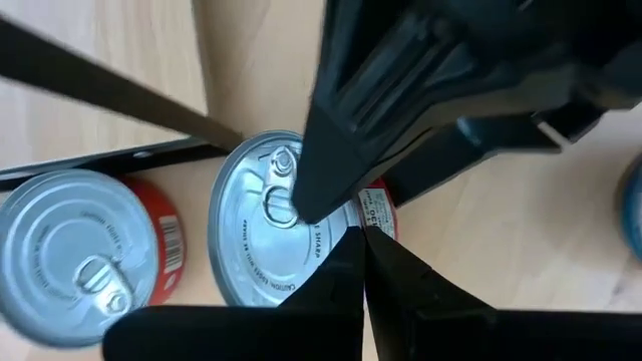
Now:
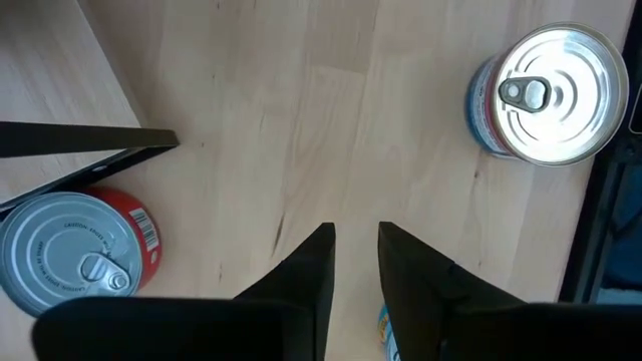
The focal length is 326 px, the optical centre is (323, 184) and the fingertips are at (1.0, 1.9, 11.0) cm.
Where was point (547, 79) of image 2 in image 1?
out of view
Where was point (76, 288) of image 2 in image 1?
[66, 295]
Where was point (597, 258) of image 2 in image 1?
out of view
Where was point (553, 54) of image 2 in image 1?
out of view
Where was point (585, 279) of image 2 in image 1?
out of view
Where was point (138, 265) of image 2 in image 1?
[148, 287]
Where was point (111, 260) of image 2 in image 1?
[119, 271]
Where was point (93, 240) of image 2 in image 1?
[107, 240]
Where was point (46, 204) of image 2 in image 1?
[70, 181]
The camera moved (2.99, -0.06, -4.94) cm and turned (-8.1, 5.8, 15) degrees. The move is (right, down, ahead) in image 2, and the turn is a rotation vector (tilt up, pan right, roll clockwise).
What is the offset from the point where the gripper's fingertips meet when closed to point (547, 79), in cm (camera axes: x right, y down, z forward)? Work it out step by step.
Same point in image 1: out of view, so can't triangulate
Estimated depth ≈ 18.9 cm
Right of the camera = (x − centre x) × depth / focal length = (547 − 323) × 18.9 / 326 = 13.0 cm
Down from the camera = (y − centre y) × depth / focal length = (79 − 184) × 18.9 / 326 = -6.1 cm
Offset = (right, down, depth) − fingertips = (13.0, -6.1, 18.9) − (1.0, 1.9, 11.0) = (12.0, -8.0, 7.9) cm
Is that point where the fingertips would close? no
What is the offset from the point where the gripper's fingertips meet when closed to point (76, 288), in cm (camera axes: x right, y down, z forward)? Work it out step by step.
Same point in image 1: (66, 295)
Lens distortion: small
Without the rotation = (66, 295) rotated by (8.1, -5.8, -15) degrees = (58, 321)
Parallax in y = 321 − 288 = 33 px
Pixels from centre = 321 − 184 = 137 px
Depth = (focal length × move down − pixels from centre × move ahead) / parallax = (326 × (-0.06) − 137 × (-4.94)) / 33 = (-19.56 − (-676.78)) / 33 = 657.22 / 33 = 19.9 cm
Right of the camera ≈ -15.3 cm
Down from the camera ≈ 6.5 cm
Offset = (right, down, depth) − fingertips = (-15.3, 6.5, 19.9) − (1.0, 1.9, 11.0) = (-16.3, 4.6, 8.9) cm
Is that point where the fingertips would close? no
